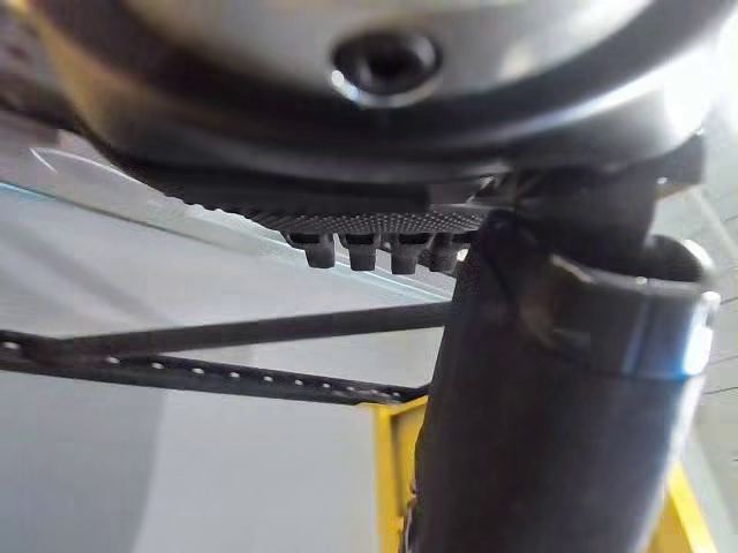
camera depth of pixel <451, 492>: 71 millimetres
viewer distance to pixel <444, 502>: 73 millimetres
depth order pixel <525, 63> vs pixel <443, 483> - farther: Pixel <443, 483>
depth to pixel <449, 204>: 60 millimetres
